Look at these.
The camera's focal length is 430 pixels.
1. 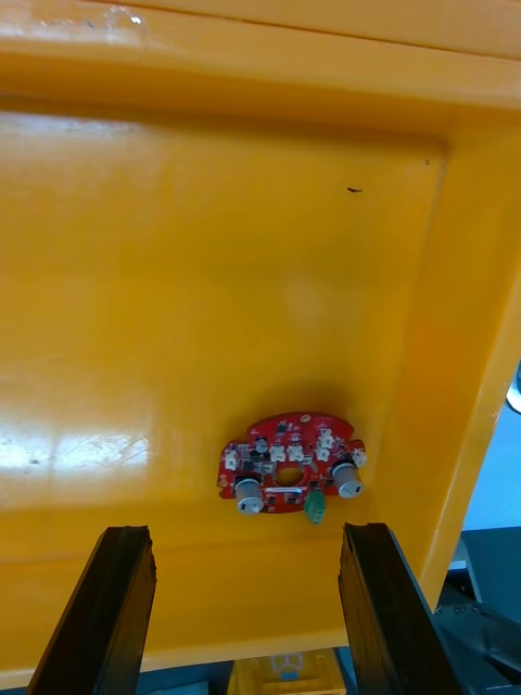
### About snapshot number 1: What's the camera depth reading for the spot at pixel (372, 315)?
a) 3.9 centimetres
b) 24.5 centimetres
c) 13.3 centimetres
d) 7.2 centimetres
b

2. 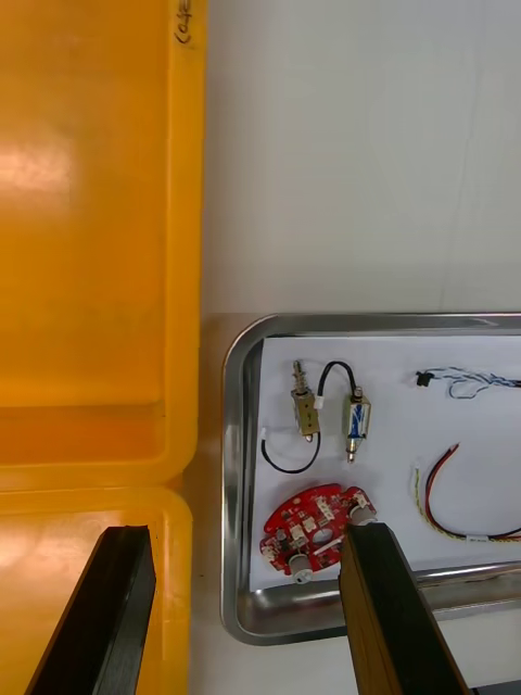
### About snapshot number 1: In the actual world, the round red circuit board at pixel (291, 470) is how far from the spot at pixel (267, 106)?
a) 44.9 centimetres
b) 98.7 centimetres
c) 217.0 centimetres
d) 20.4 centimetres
d

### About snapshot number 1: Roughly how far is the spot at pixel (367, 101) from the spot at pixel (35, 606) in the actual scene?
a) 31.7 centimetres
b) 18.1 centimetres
a

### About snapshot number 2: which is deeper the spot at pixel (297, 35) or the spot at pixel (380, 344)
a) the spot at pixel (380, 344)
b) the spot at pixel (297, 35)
a

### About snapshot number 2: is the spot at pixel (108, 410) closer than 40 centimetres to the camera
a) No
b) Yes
b

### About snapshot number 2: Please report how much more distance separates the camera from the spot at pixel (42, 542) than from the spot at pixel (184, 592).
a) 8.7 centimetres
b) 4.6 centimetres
b

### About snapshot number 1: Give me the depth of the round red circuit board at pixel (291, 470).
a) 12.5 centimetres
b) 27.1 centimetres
b

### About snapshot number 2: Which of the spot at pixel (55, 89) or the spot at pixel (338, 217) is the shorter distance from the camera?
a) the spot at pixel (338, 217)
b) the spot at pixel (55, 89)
b

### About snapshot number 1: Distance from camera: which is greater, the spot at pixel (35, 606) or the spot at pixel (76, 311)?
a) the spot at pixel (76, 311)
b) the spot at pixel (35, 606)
b

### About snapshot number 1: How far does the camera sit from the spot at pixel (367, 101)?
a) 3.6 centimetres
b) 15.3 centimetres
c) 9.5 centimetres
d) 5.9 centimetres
b

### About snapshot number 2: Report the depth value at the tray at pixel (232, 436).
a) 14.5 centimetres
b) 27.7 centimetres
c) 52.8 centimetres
b

